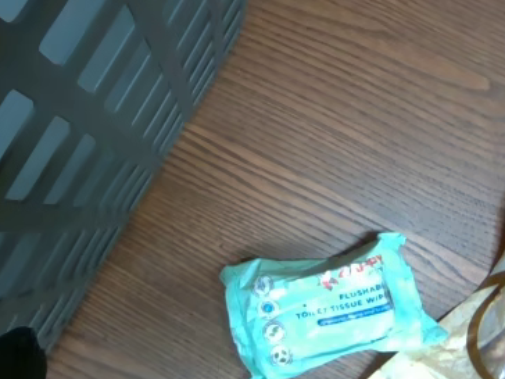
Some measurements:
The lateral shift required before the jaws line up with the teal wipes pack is 3.2 centimetres right.
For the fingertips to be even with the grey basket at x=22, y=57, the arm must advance 4.5 centimetres.
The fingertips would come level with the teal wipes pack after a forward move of 14.5 centimetres.
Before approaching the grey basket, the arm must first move 6.0 centimetres left and 5.4 centimetres up.
